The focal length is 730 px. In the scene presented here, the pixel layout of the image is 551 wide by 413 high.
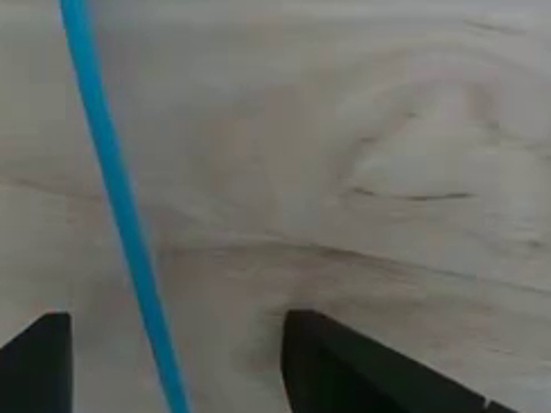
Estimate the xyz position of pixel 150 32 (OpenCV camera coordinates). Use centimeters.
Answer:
(-1.6, -2.3, 9.4)

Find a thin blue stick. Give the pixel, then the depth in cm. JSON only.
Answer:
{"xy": [98, 132], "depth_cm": 9.7}

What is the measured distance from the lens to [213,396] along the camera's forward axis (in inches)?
4.23

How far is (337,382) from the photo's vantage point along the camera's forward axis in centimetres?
9.1

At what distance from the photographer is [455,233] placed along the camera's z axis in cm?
10.3

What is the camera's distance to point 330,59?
97 millimetres

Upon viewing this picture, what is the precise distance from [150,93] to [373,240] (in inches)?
1.40

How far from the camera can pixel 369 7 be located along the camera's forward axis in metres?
0.095

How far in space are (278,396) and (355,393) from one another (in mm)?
23

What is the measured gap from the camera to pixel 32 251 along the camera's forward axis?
0.331 feet

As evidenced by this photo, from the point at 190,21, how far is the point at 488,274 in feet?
0.168

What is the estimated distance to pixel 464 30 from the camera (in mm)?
97

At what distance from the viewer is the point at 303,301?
10.4 cm

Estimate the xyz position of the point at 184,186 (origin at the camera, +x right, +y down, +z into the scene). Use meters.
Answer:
(-0.013, -0.003, 0.100)
